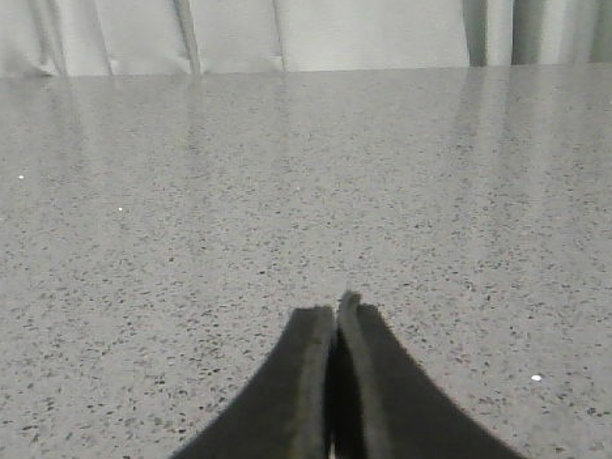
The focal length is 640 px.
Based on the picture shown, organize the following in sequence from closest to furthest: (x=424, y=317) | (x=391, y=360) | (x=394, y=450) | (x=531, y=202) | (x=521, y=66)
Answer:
(x=394, y=450) → (x=391, y=360) → (x=424, y=317) → (x=531, y=202) → (x=521, y=66)

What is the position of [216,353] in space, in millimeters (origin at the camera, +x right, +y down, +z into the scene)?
(-34, 48, 252)

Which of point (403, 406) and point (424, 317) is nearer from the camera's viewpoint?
point (403, 406)

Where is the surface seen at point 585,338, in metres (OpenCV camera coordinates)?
(0.108, 0.042, 0.247)

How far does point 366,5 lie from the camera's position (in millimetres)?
632

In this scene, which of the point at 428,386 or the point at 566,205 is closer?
the point at 428,386

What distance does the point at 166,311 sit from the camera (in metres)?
0.279

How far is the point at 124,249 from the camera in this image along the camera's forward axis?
33.3cm

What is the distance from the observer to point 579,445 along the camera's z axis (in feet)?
0.657

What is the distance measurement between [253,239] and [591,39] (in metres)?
0.518

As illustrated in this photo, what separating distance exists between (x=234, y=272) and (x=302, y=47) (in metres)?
0.411

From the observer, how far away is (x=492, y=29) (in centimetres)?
64.2

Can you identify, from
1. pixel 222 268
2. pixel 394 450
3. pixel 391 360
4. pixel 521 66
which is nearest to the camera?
pixel 394 450

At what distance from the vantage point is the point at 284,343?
10.5cm

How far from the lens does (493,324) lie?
0.257 meters

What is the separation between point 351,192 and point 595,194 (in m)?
0.140

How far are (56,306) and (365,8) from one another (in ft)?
1.511

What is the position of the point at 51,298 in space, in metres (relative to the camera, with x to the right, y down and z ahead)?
(-0.113, 0.031, 0.294)

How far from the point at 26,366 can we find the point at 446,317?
0.165m

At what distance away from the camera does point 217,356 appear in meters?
0.250

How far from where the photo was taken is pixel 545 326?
0.255m

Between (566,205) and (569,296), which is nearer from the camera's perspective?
(569,296)

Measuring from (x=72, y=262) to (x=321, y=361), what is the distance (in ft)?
0.836
